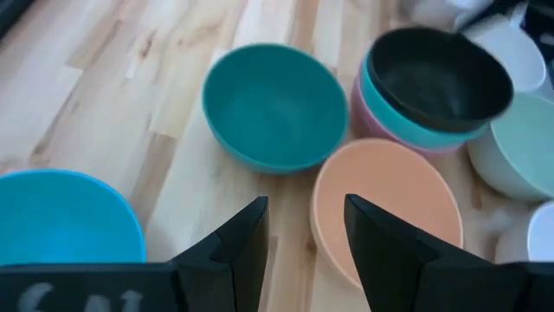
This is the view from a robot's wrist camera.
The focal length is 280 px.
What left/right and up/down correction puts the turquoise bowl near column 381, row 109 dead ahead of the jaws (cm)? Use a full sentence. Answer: In its own frame, the gripper should go toward the turquoise bowl near column 381, row 109 by 9.8 cm right and 0.3 cm up.
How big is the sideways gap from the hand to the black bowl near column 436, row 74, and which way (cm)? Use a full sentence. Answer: The lateral shift required before the jaws line up with the black bowl near column 436, row 74 is 18.9 cm right.
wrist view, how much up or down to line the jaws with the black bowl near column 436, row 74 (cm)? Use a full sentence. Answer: In the wrist camera image, the vertical offset of the black bowl near column 436, row 74 from the gripper's pointing line is 3.6 cm up.
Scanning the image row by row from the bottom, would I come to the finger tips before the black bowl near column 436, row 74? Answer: Yes.
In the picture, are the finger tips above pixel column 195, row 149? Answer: No.
